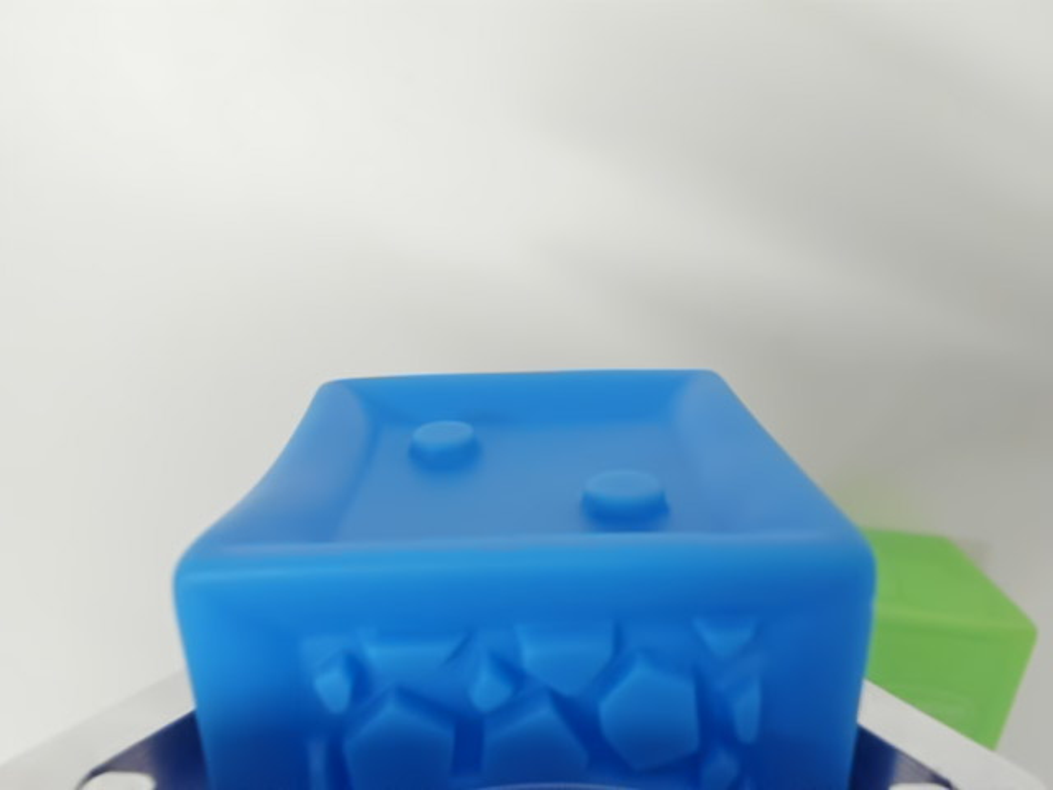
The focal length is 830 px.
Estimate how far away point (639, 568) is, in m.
0.069
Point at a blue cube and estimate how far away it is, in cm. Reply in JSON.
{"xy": [510, 576], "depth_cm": 6.9}
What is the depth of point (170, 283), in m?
0.247
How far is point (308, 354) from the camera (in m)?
0.252
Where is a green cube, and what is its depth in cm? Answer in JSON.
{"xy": [951, 642], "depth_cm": 22.3}
